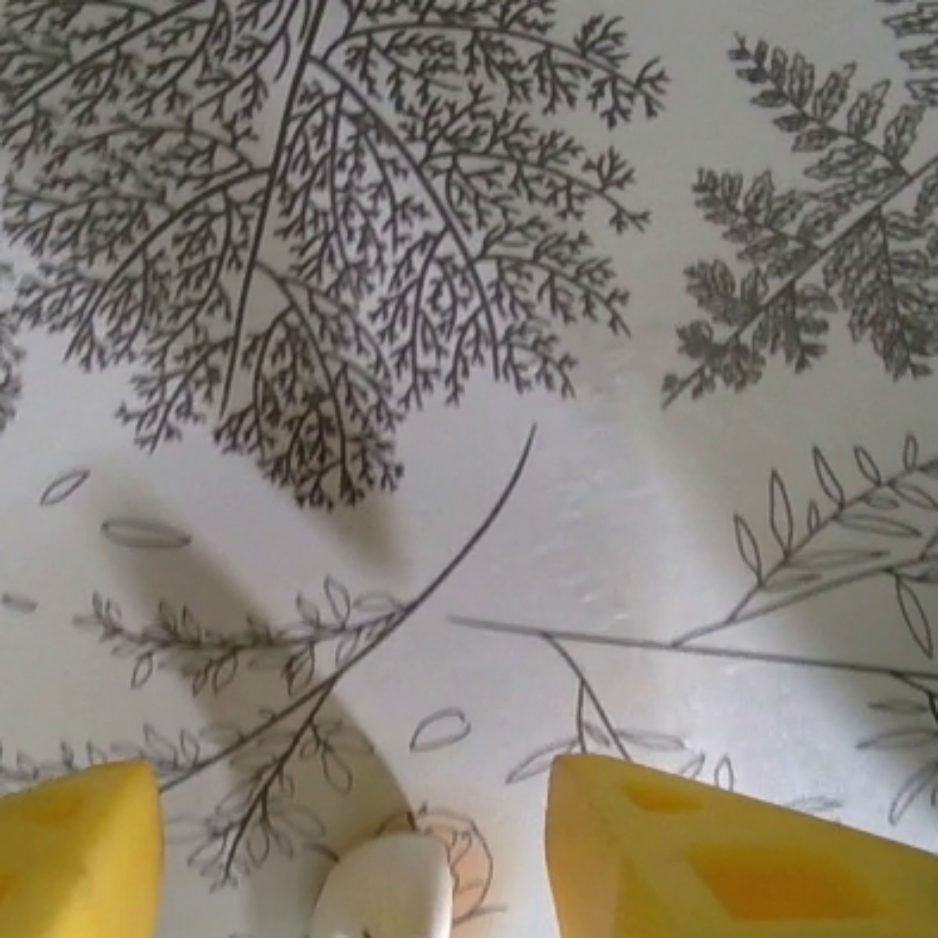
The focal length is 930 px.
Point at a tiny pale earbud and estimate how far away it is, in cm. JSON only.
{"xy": [382, 915], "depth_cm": 10.4}
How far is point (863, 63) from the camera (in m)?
0.09
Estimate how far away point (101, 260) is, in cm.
9.1
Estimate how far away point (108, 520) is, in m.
0.10
